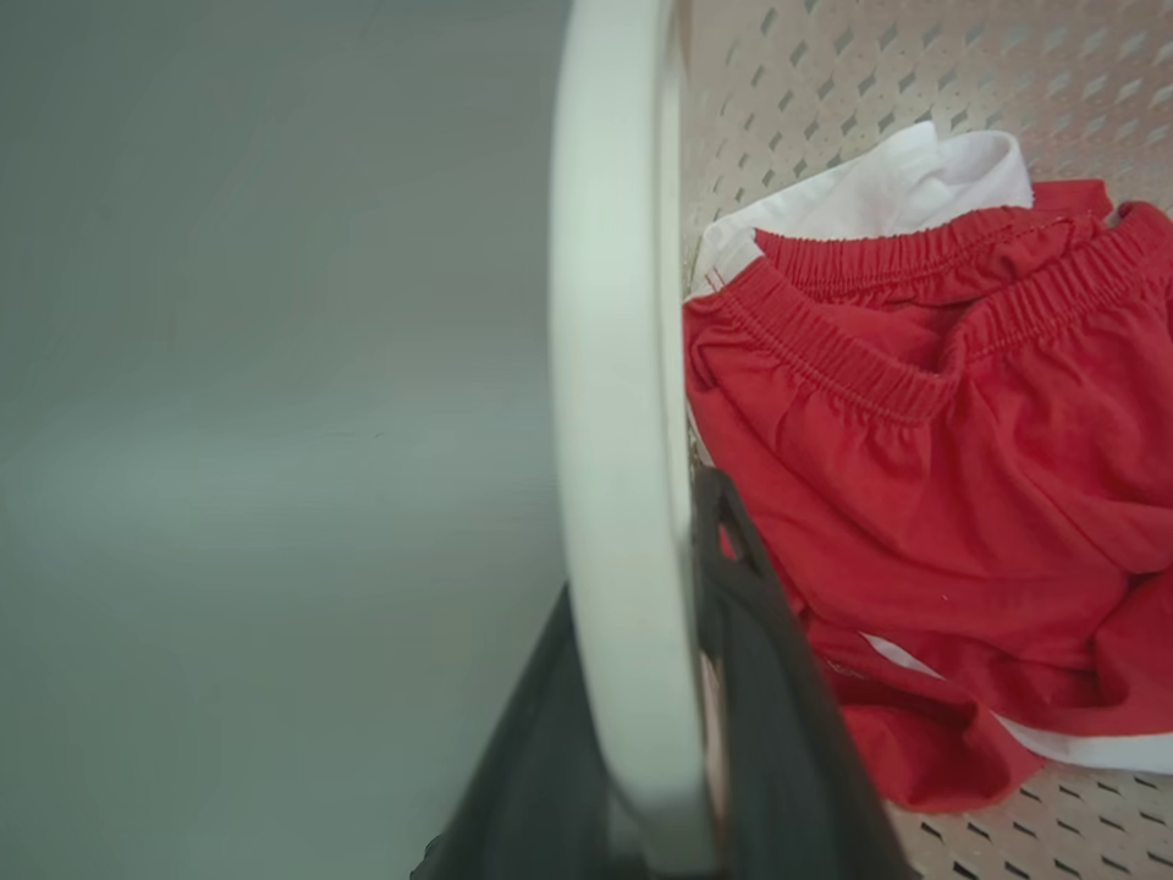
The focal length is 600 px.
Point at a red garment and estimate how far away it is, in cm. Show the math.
Location: (1028, 399)
Endpoints: (1031, 210), (1132, 767)
Apparent size = √((1132 − 1031)² + (767 − 210)²) = 566 px
True size ≈ 16.3 cm
Depth = focal length × true size / apparent size = 600 × 16.3 / 566 = 17.3 cm
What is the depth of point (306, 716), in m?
0.201
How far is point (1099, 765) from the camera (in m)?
0.164
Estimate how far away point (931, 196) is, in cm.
18.4
